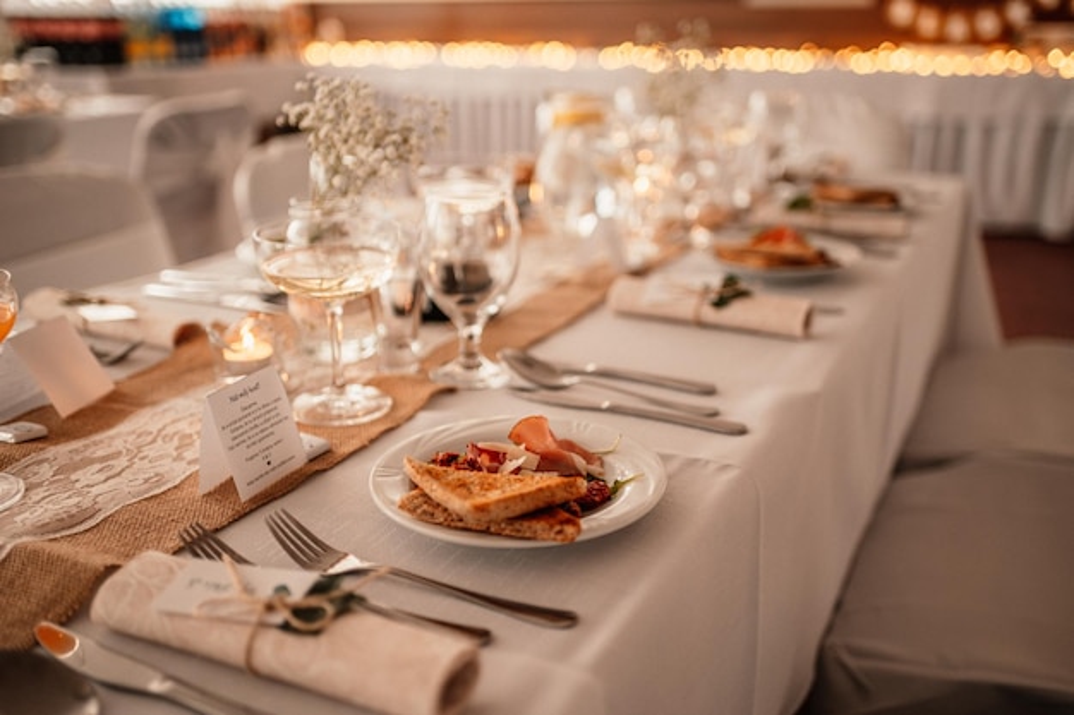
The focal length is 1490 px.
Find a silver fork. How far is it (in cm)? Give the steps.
Pixel: (223, 549)
Edge pixels: (179, 535), (491, 638)
Size in pixels = √((491 − 179)² + (638 − 535)²) = 329 px
Physical size ≈ 20.0 cm
Distance = focal length × physical size / size in pixels = 1490 × 20.0 / 329 = 90.6 cm
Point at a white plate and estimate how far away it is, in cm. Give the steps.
Pixel: (496, 431)
Edge pixels: (369, 479), (664, 479)
Size in pixels = 664 − 369 = 295 px
Physical size ≈ 19.1 cm
Distance = focal length × physical size / size in pixels = 1490 × 19.1 / 295 = 96.5 cm
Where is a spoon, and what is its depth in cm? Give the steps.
Pixel: (570, 379)
Edge pixels: (500, 357), (718, 414)
Size in pixels = √((718 − 500)² + (414 − 357)²) = 225 px
Physical size ≈ 18.2 cm
Distance = focal length × physical size / size in pixels = 1490 × 18.2 / 225 = 120.5 cm
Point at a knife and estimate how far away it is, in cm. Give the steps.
Pixel: (630, 410)
Edge pixels: (512, 390), (745, 429)
Size in pixels = √((745 − 512)² + (429 − 390)²) = 236 px
Physical size ≈ 18.1 cm
Distance = focal length × physical size / size in pixels = 1490 × 18.1 / 236 = 114.3 cm
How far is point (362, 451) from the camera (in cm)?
106.2
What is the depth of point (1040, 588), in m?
1.314
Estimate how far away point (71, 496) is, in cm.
99.1
